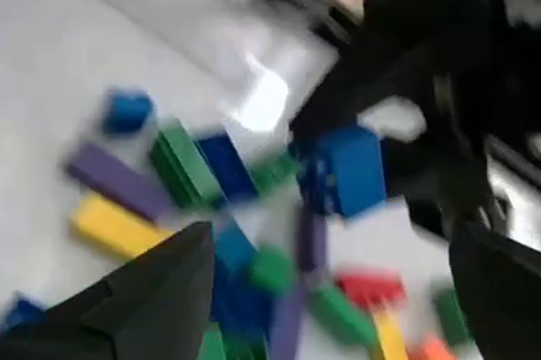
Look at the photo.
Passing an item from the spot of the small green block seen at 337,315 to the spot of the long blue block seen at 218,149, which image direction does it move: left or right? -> left
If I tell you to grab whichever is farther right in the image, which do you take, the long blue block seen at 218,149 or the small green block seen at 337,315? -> the small green block
